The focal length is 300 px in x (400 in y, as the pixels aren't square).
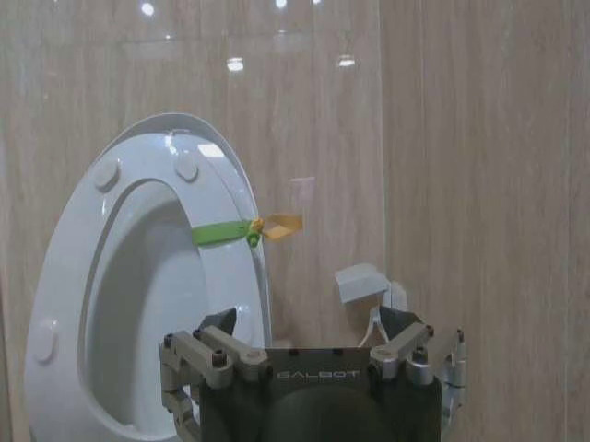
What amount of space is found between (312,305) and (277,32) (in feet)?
1.74

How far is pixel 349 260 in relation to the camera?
2.444ft

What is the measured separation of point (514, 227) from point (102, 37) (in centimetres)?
94.7

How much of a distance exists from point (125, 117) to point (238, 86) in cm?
29.3

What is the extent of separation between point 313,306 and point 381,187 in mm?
281

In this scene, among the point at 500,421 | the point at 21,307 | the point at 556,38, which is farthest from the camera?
the point at 21,307

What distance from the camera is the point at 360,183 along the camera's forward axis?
75.4cm

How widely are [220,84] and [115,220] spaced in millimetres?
393

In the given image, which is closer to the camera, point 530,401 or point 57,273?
point 530,401

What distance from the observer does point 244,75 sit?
0.76 m

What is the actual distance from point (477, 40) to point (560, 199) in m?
0.23

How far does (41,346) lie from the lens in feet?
1.42

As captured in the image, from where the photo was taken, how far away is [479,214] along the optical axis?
0.44 metres

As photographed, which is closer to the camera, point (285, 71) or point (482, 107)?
point (482, 107)

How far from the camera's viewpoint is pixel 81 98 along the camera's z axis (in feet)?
2.49

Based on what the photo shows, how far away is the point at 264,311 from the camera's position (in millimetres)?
422

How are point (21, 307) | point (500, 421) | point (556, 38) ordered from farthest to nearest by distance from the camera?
point (21, 307), point (500, 421), point (556, 38)

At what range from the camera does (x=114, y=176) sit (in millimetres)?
462

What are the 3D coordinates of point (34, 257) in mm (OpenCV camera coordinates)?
(-665, 63, 743)

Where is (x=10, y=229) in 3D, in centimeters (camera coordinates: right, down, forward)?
(-72.8, 1.0, 74.7)

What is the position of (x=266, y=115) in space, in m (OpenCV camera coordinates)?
(-0.079, -0.208, 0.757)

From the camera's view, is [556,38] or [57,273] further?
[57,273]

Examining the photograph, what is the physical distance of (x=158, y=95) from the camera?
757 mm
